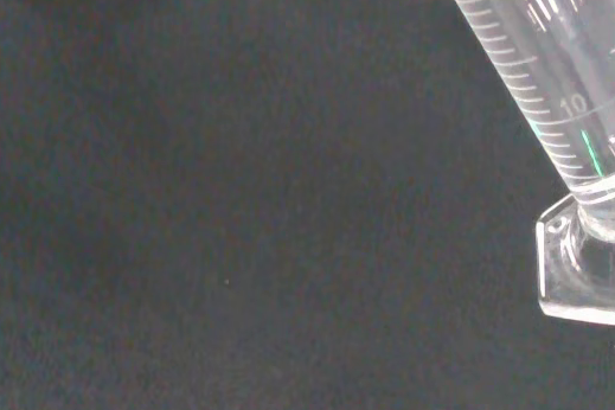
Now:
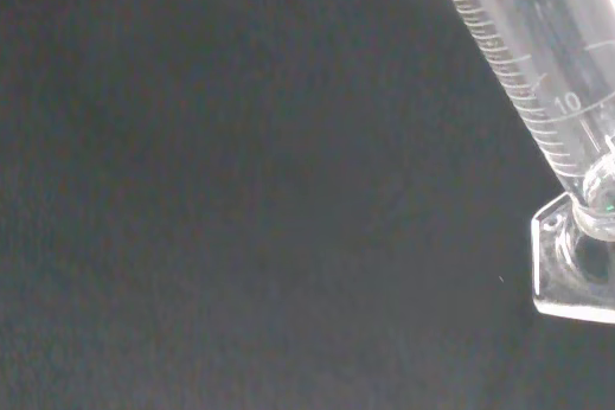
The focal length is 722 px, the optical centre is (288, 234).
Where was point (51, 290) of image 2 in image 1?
[76, 307]
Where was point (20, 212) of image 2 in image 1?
[57, 221]
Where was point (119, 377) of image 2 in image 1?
out of view
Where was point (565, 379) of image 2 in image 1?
out of view
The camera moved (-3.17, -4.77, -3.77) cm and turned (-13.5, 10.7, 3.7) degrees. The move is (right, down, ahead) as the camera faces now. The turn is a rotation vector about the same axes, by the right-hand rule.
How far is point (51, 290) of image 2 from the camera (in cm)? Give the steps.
In image 1: (76, 307)
Lens distortion: small
With the camera's turn undone = (76, 307) rotated by (13.5, -10.7, -3.7) degrees = (-82, 154)
Parallax in y = 154 − 290 = -136 px
Pixels from centre = 154 − 234 = -80 px
Depth = (focal length × move down − pixels from centre × move ahead) ÷ parallax = (722 × (-4.77) − (-80) × (-3.77)) ÷ (-136) = (-3443.94 − 301.6) ÷ (-136) = -3745.54 ÷ (-136) = 27.5 cm
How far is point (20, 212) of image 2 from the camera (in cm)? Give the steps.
In image 1: (57, 221)
Lens distortion: small
With the camera's turn undone = (57, 221) rotated by (13.5, -10.7, -3.7) degrees = (-120, 60)
Parallax in y = 60 − 212 = -152 px
Pixels from centre = 60 − 234 = -174 px
Depth = (focal length × move down − pixels from centre × move ahead) ÷ parallax = (722 × (-4.77) − (-174) × (-3.77)) ÷ (-152) = (-3443.94 − 655.98) ÷ (-152) = -4099.92 ÷ (-152) = 27.0 cm
